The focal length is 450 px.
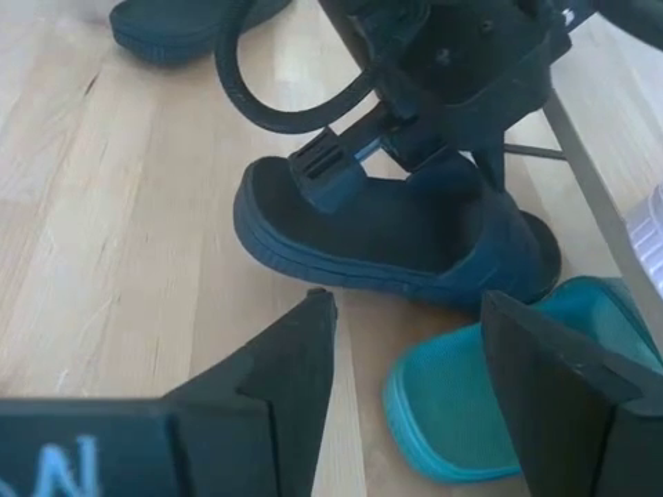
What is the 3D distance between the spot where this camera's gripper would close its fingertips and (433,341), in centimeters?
16.0

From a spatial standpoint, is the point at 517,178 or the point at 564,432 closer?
the point at 564,432

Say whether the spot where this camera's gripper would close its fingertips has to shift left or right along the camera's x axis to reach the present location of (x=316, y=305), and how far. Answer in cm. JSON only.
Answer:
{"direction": "left", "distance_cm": 2.2}

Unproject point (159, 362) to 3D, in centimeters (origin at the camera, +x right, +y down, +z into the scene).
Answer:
(-9.1, 6.1, 24.4)

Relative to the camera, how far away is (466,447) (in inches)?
9.16

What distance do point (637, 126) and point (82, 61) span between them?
40.1 centimetres

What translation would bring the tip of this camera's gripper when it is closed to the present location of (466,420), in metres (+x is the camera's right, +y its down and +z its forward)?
(0.056, 0.077, 0.134)

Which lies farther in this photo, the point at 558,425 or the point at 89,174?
the point at 89,174

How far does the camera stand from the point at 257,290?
280 mm

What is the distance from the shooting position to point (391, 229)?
223 millimetres

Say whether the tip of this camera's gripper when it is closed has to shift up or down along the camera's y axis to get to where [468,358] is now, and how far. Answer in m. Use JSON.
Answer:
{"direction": "down", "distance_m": 0.047}

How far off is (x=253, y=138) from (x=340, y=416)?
224mm

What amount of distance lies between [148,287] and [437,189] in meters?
0.175

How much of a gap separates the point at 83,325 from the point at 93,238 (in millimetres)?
59

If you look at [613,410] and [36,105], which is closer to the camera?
[613,410]

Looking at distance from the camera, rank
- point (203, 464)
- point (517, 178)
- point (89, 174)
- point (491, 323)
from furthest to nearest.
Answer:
point (517, 178)
point (89, 174)
point (491, 323)
point (203, 464)

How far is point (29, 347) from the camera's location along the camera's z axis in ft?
0.781

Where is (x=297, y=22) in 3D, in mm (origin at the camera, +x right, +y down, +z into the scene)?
(-35, -240, 478)

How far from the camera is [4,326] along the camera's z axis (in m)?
0.242

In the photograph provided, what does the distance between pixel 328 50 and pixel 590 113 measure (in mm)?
323

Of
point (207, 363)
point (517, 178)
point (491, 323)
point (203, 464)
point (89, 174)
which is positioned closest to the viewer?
point (203, 464)

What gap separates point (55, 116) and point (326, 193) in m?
0.245

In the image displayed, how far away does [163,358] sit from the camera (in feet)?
0.807

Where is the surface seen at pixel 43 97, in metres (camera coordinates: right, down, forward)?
(-0.213, -0.112, 0.347)

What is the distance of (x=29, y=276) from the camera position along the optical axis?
0.261m

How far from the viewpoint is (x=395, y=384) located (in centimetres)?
23.5

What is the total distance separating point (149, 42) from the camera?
1.203 ft
